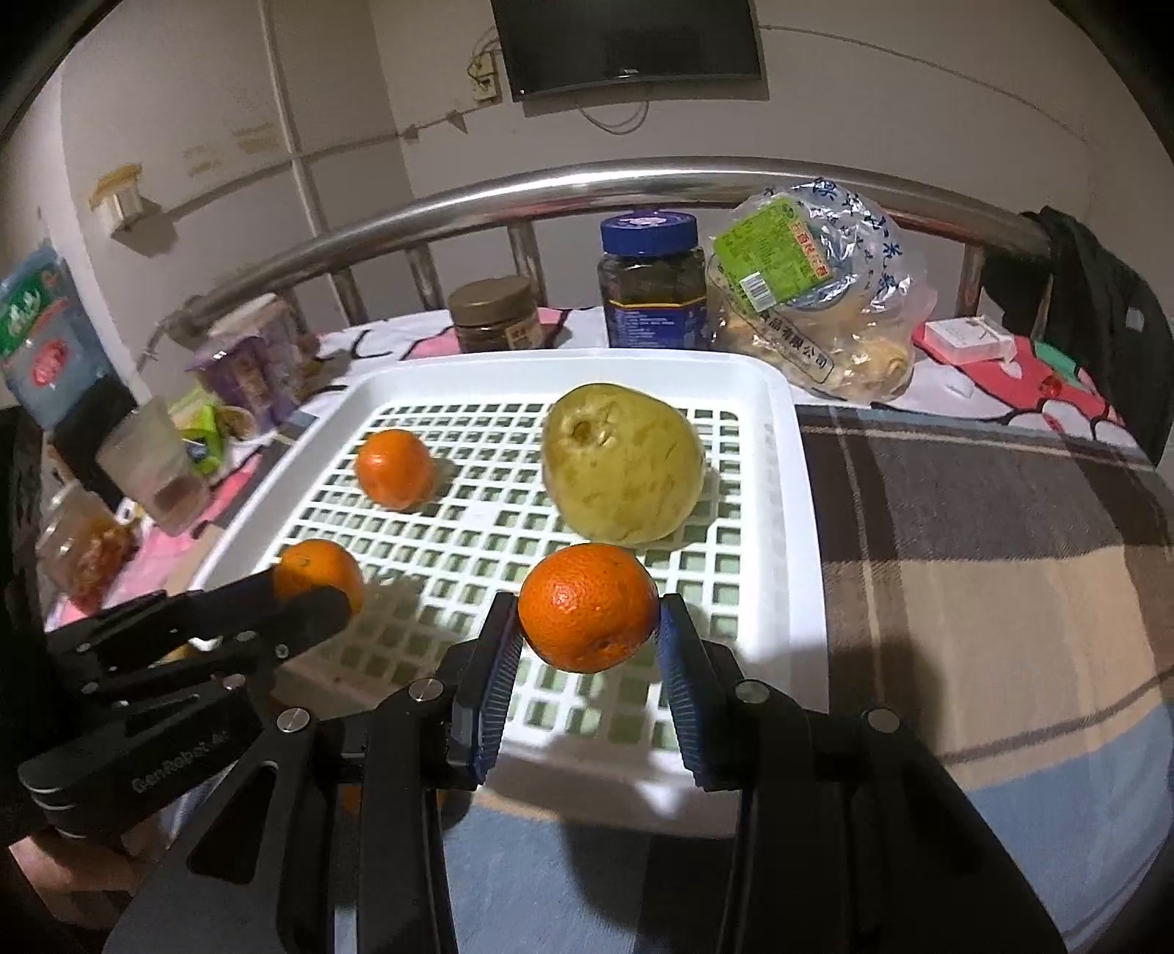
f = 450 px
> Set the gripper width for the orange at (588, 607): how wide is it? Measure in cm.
3.5cm
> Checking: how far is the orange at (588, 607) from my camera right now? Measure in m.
0.107m
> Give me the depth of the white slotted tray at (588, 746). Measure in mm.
141mm
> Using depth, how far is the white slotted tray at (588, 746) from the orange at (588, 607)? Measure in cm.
7.1cm
